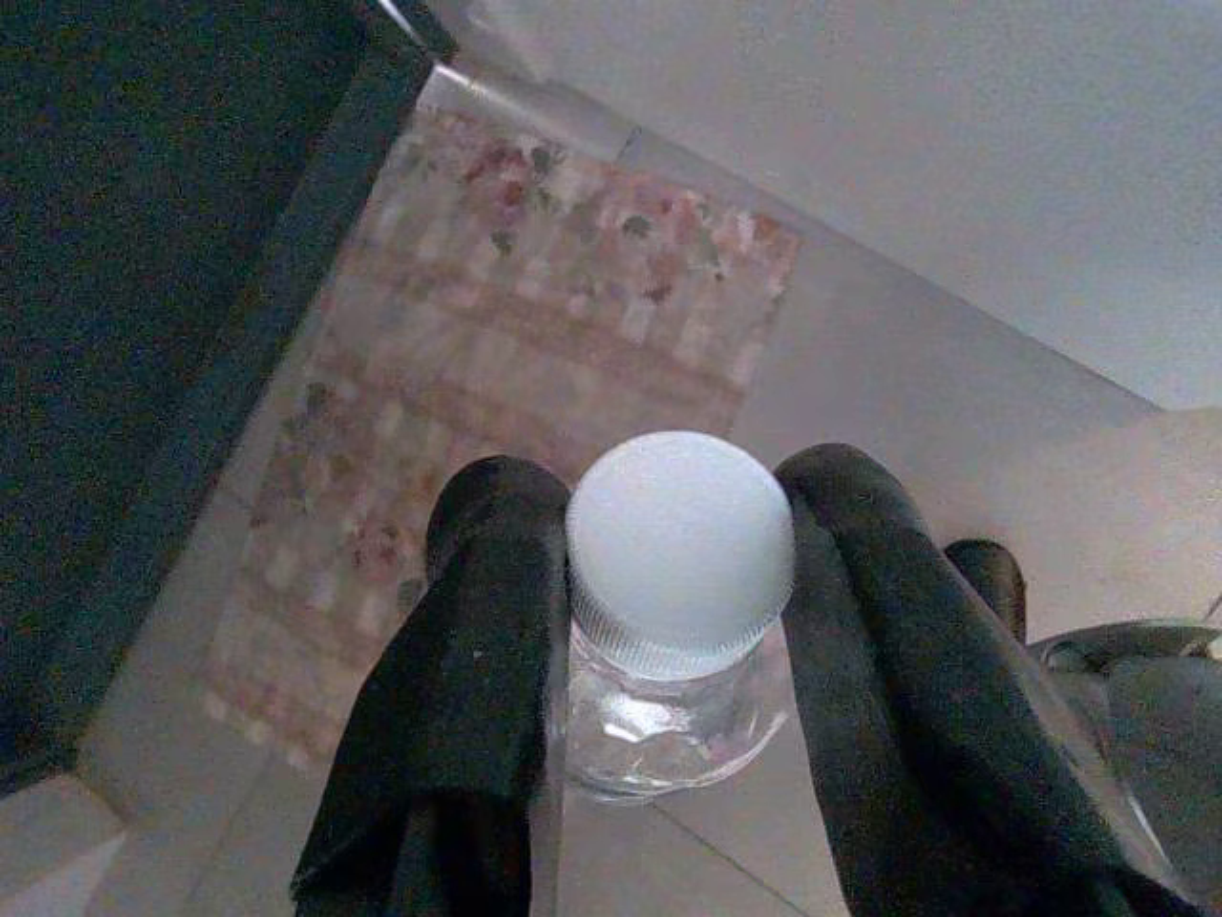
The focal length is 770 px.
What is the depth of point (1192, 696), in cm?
24.8
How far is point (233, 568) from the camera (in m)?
0.779
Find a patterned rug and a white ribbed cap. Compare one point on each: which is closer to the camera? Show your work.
Patterned rug: pixel (545, 304), depth ≈ 70.6 cm
White ribbed cap: pixel (680, 524), depth ≈ 8.8 cm
Compare the depths: 8.8 < 70.6
Answer: white ribbed cap
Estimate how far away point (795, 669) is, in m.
0.093
